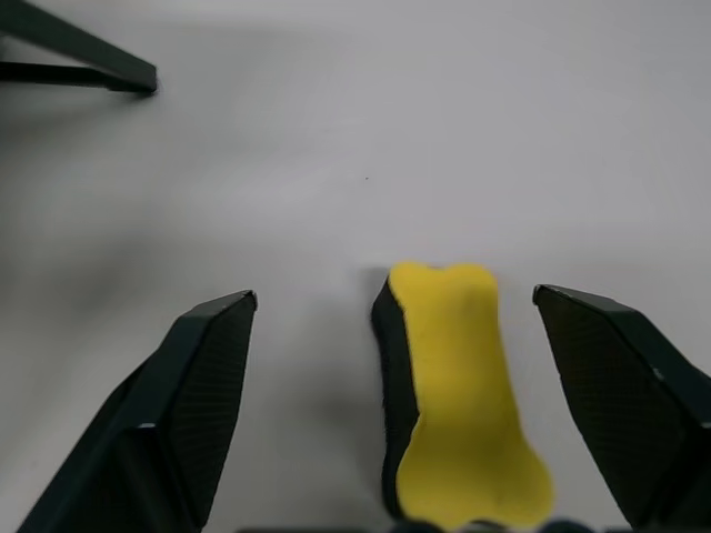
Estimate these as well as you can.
The range from the camera to the eraser at column 458, row 389 is 107 millimetres.
The image puts pixel column 326, row 348 at a depth of 127 millimetres.
Along the viewing axis, pixel column 100, row 74 lies beyond pixel column 211, row 330 by 91 millimetres.
The actual distance between pixel column 211, row 330 and the eraser at column 458, row 389 is close to 62 millimetres.
Pixel column 218, row 439 is at a depth of 78 millimetres.
The depth of pixel column 684, row 386 is 62 millimetres.
From where the picture was taken, pixel column 410, row 340 is about 110 millimetres away.
